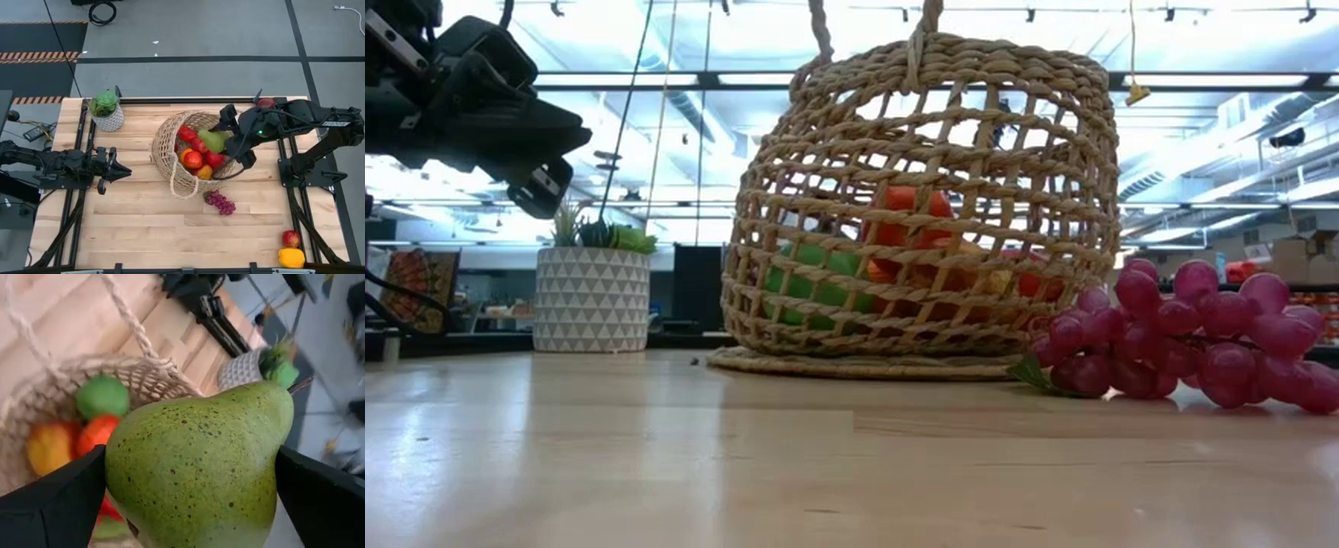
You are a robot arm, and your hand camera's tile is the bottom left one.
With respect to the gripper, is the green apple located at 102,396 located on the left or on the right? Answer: Left
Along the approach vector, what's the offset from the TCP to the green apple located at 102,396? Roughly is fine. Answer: About 26 centimeters
